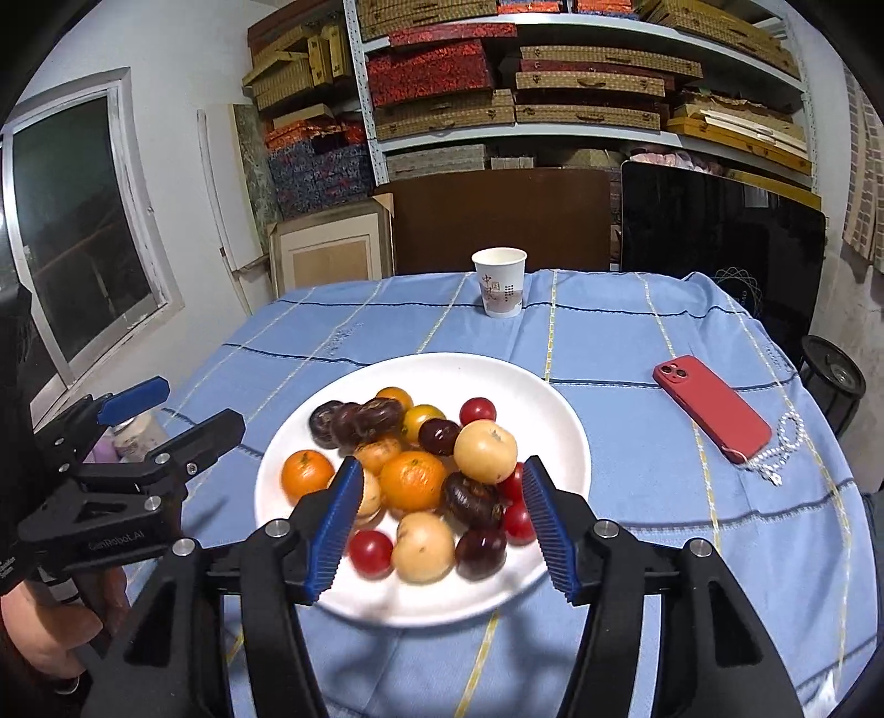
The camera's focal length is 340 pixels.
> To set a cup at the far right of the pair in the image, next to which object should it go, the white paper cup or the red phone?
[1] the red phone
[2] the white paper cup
1
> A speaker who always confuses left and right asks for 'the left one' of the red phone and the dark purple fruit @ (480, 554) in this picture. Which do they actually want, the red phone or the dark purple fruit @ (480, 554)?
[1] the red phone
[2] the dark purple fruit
1
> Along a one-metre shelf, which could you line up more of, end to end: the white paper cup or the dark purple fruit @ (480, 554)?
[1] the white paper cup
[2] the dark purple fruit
2
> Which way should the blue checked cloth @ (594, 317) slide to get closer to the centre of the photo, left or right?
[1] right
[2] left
2
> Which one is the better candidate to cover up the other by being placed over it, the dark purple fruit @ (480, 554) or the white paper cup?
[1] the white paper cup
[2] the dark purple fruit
1
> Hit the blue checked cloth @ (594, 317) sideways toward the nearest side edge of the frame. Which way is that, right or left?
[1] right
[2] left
1
